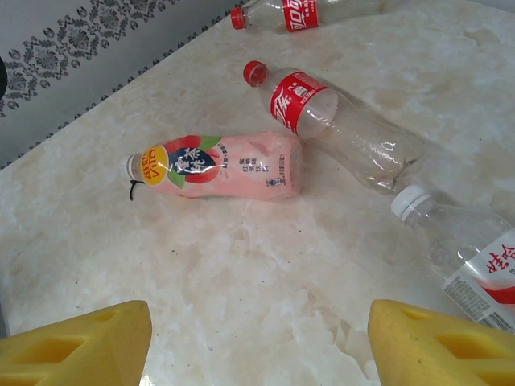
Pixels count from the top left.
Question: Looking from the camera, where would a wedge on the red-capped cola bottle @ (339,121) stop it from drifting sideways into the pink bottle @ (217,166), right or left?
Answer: Left

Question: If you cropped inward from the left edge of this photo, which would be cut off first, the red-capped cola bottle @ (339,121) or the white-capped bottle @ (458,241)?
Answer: The red-capped cola bottle

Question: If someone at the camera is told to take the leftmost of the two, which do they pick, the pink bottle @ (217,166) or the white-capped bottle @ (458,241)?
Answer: The pink bottle

